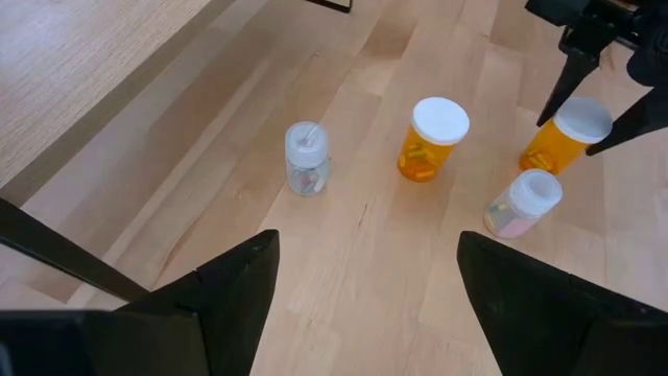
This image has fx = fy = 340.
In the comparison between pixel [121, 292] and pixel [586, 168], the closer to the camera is pixel [121, 292].
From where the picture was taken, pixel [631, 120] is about 26 cm away.
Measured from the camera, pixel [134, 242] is 27 cm away.
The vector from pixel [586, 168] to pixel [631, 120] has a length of 10 cm.
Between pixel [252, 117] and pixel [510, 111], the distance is 29 cm.
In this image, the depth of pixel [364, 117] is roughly 35 cm.
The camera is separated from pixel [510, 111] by 38 cm.
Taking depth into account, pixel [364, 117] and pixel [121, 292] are 26 cm apart.
